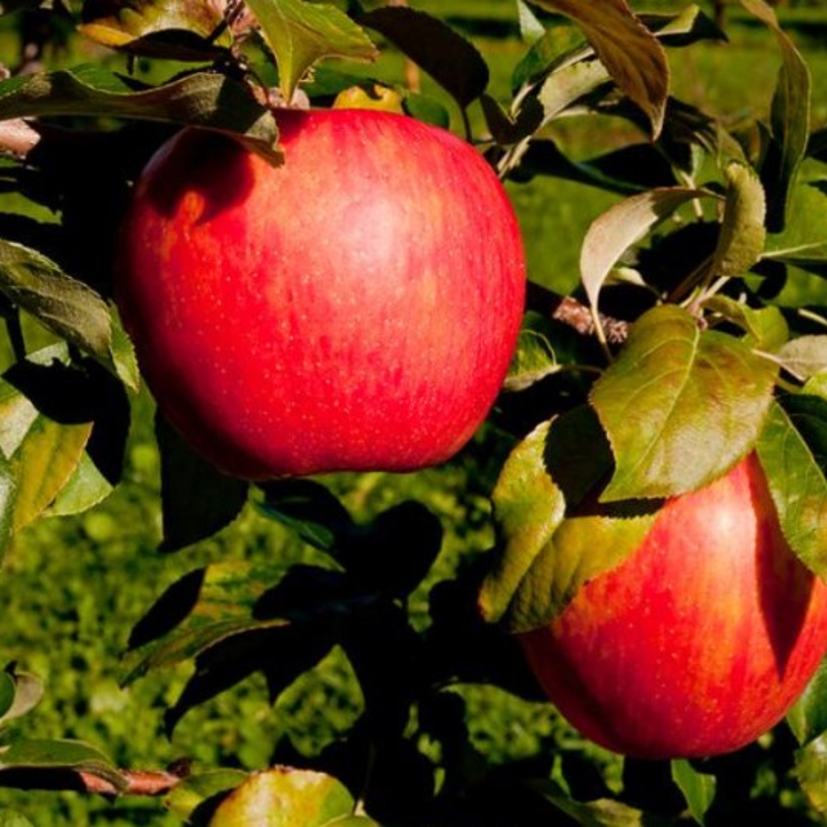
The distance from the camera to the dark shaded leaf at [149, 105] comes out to 395 mm.
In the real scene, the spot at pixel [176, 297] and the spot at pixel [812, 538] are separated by 133 mm, point to point.
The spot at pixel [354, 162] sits 422 mm from the camera.
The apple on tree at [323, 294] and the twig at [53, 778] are 180 mm apart.
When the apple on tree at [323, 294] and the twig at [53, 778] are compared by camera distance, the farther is the twig.
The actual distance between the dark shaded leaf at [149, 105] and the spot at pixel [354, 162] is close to 43 mm.
